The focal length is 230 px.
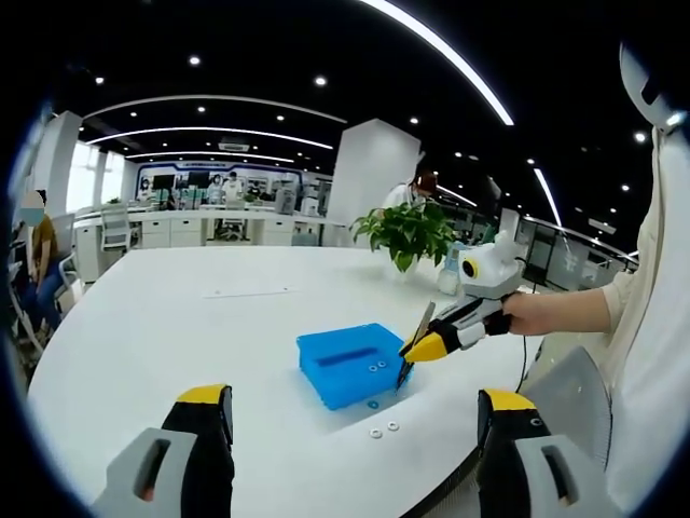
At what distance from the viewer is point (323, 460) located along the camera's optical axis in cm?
19.2

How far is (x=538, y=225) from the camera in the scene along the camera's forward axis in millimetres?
4096

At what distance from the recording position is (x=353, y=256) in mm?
1176

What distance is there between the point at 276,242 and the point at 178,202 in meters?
3.228

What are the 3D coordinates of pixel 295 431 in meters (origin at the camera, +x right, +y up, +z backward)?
(-0.074, -0.183, -0.224)

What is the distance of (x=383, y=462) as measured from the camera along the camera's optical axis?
199 millimetres

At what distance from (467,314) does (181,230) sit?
2.615m

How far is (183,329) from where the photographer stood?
1.111 feet

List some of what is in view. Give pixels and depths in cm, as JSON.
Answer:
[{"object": "potted plant", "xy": [406, 232], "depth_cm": 73.7}]

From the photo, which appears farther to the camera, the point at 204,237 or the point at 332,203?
the point at 332,203

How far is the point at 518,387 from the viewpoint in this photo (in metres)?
0.339

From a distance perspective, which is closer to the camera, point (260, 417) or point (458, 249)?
point (260, 417)

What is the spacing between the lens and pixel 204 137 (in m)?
3.579

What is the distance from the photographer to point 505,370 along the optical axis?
1.308 feet

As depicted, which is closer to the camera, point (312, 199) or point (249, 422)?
point (249, 422)

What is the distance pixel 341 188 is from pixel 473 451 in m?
3.577

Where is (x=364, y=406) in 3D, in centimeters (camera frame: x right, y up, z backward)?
(1.0, -17.8, -28.6)

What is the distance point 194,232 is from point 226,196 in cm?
270.5
